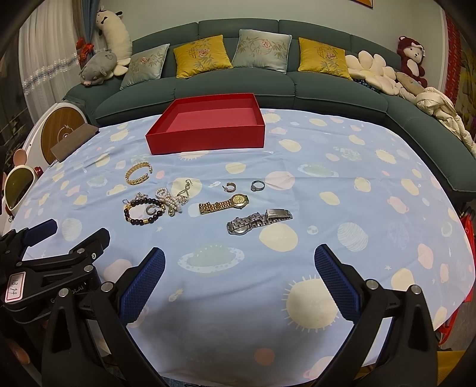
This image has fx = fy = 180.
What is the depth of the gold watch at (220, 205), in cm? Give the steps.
Physical size ~ 7.0 cm
Endpoints: (199, 211), (248, 198)
Size in the image = sqrt((248 - 199)**2 + (211 - 198)**2) = 51 px
Depth = focal length * physical size / size in the image = 180 * 7.0 / 51 = 24.7 cm
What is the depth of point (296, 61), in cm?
110.4
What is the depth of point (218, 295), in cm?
16.8
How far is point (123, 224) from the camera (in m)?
0.235
